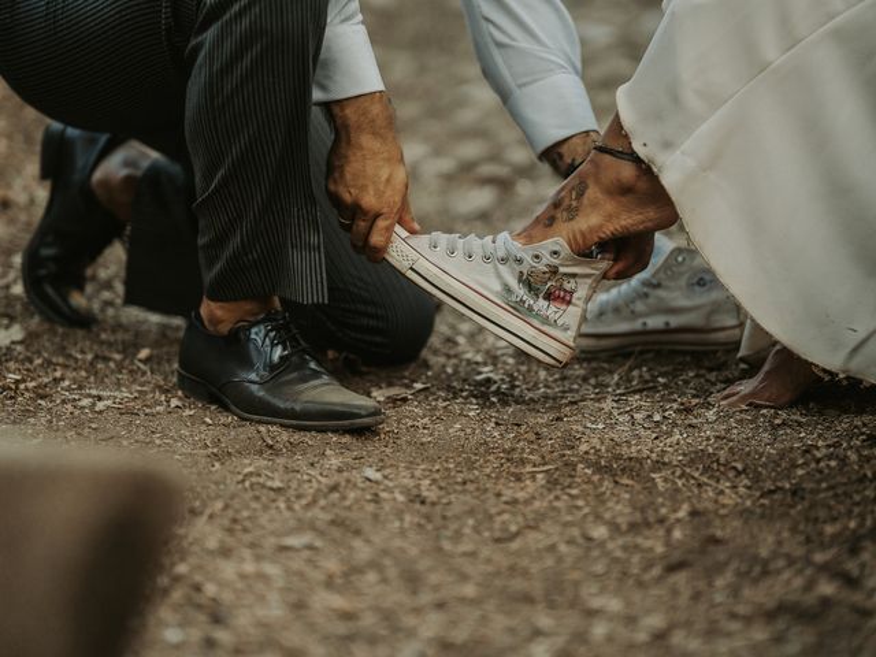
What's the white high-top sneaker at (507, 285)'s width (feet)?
0.4
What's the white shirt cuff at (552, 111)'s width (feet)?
0.4
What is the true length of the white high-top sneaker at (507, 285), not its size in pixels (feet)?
0.8
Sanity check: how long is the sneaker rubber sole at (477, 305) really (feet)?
0.9
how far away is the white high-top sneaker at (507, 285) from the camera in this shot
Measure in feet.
6.4
